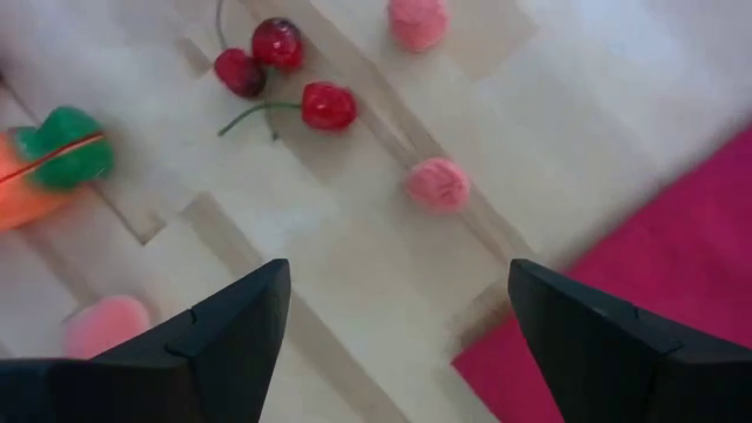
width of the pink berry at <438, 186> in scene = 1 in
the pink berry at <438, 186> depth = 7 in
